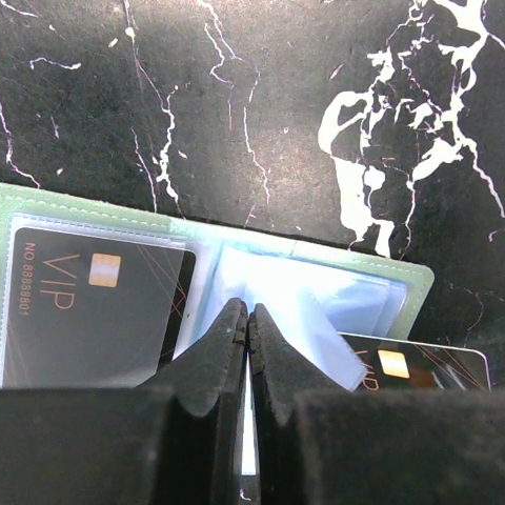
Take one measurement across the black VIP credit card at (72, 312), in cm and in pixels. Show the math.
Real span ~ 5.6 cm
Edges: (8, 305), (180, 325)
Span in pixels = sqrt((180 - 8)**2 + (325 - 305)**2) = 173 px
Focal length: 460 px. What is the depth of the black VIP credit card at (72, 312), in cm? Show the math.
Distance from the camera = focal length * real span / span in pixels = 460 * 5.6 / 173 = 14.9 cm
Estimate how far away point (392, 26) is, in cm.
13.7
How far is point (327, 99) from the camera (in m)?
0.142
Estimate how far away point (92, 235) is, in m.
0.142
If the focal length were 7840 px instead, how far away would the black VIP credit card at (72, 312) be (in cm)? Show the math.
Distance from the camera = focal length * real span / span in pixels = 7840 * 5.6 / 173 = 253.8 cm
